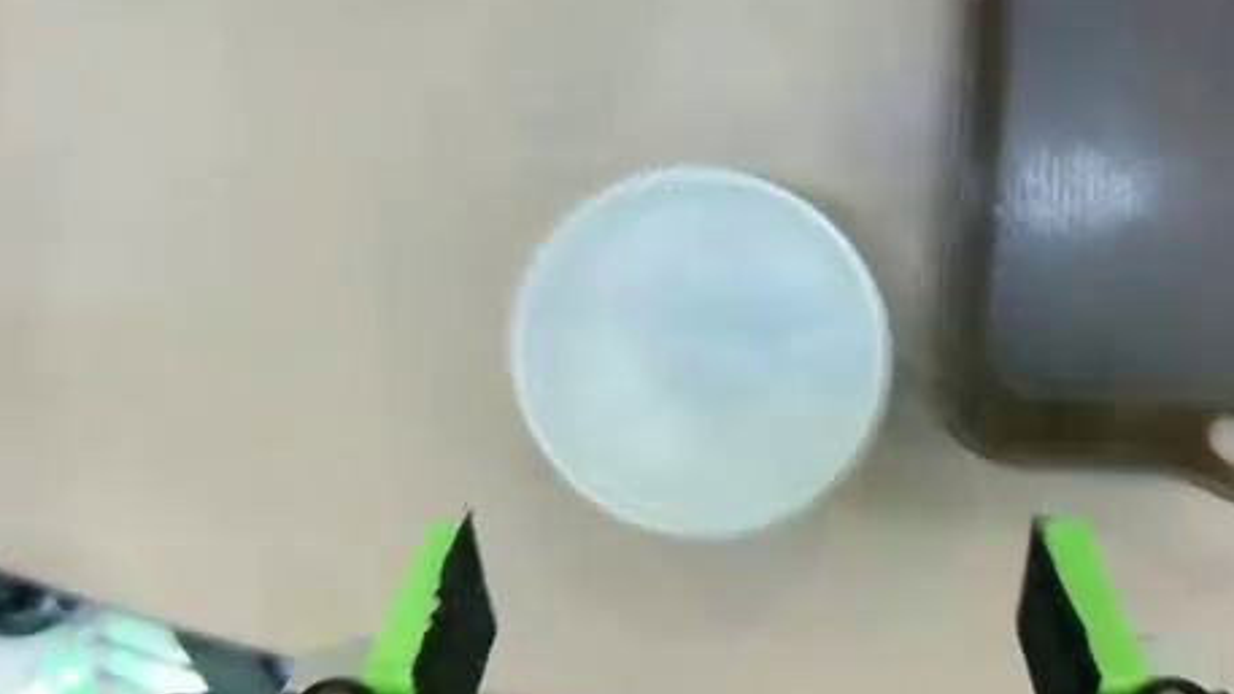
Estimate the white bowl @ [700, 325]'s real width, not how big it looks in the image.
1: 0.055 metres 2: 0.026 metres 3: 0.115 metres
3

